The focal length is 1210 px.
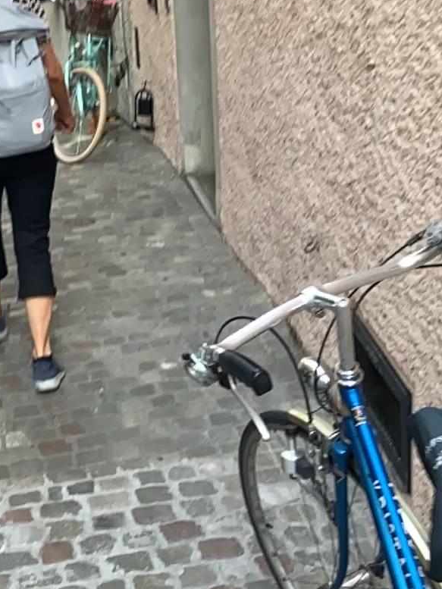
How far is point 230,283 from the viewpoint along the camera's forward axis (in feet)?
16.3

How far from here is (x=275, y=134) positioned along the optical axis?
410 cm

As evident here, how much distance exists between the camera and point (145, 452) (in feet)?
11.7

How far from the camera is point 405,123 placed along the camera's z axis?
2.73 meters

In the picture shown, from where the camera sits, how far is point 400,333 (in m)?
2.98

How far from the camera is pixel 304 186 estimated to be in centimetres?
379

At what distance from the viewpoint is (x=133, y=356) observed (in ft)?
14.1

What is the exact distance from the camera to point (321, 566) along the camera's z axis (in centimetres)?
222

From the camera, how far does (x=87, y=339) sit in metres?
4.48
